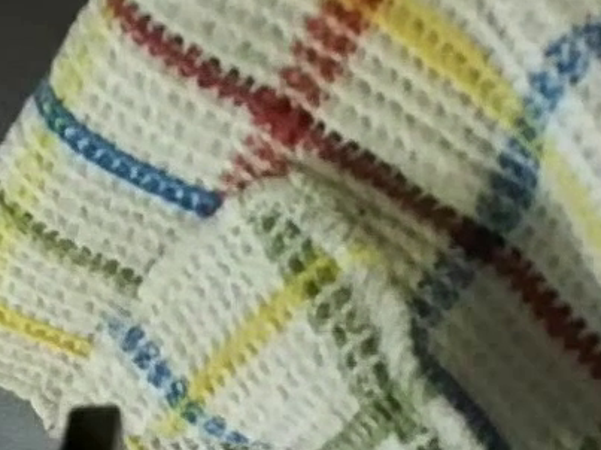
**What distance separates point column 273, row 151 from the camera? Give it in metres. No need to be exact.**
Roughly 0.21 metres.

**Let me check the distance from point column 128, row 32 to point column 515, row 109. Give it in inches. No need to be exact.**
Roughly 3 inches.

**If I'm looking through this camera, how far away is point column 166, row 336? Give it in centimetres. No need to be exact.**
Roughly 23 centimetres.

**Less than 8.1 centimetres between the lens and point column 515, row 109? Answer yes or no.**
No.

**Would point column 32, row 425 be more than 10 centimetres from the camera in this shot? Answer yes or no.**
Yes.

